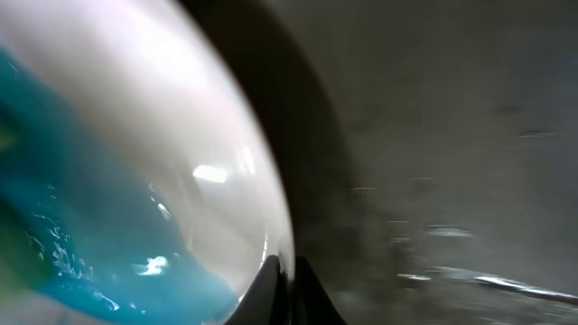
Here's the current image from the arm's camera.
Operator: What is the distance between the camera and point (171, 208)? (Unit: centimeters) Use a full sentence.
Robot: The depth of point (171, 208) is 10.3 centimeters.
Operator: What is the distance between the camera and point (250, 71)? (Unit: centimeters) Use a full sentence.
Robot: From the viewpoint of this photo, point (250, 71) is 7.6 centimeters away.
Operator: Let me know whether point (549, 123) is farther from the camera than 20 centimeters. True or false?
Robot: False
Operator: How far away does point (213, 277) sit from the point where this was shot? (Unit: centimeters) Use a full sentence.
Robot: The z-distance from the camera to point (213, 277) is 11.4 centimeters.
